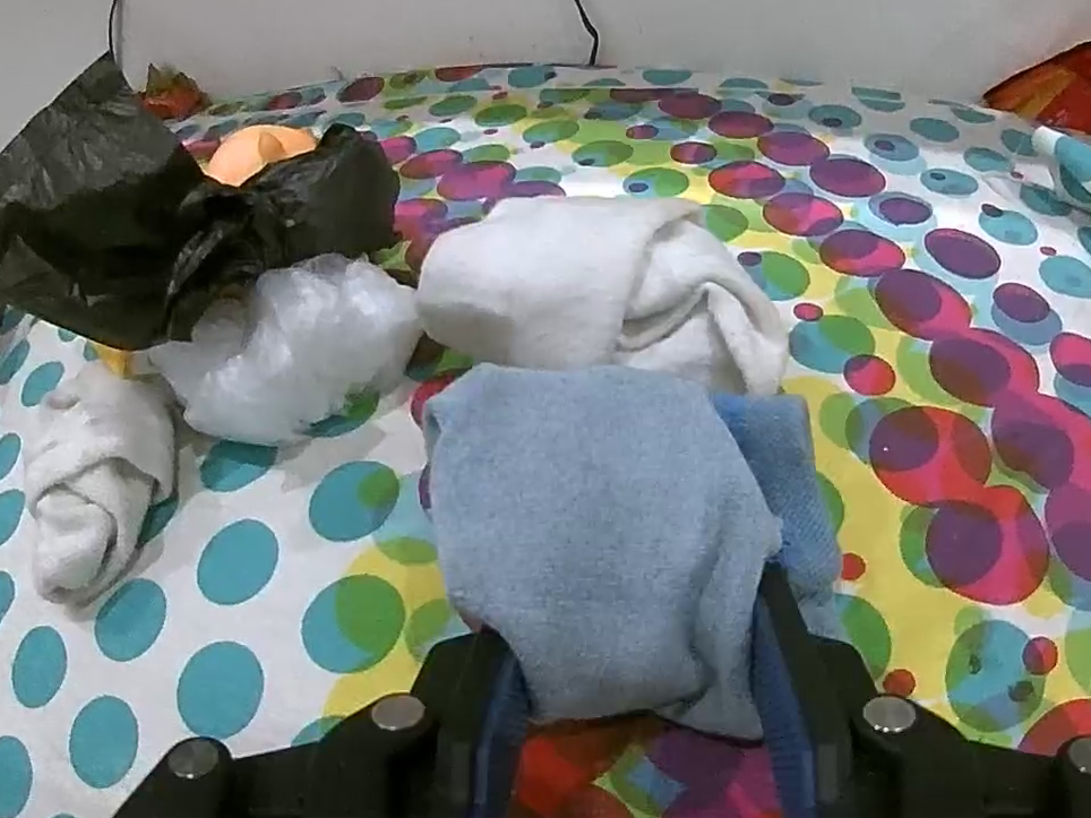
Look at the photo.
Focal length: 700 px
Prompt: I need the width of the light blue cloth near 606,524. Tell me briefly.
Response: I'd estimate 0.05 metres.

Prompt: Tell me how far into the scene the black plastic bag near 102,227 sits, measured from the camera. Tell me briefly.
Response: Maybe 0.11 metres.

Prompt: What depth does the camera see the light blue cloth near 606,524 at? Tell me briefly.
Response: I'd say 0.10 metres.

